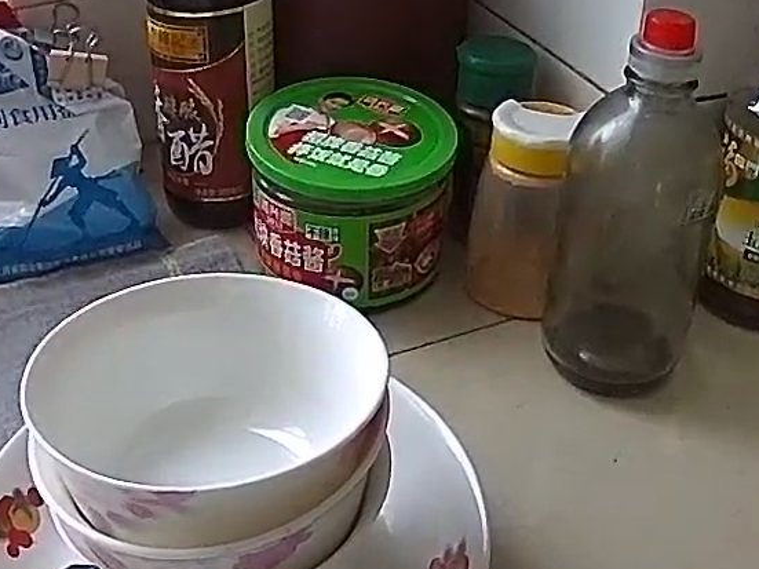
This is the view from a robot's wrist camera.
Which is closer: the plain bowl at <193, 409>, the jar at <522, 186>?
The plain bowl is in front.

i wonder if the plain bowl at <193, 409> is wider than 5.8 centimeters
Answer yes or no.
yes

What is the direct line distance between the jar at <522, 186> and the plain bowl at <193, 409>?
Around 21.0 centimeters, point to point.

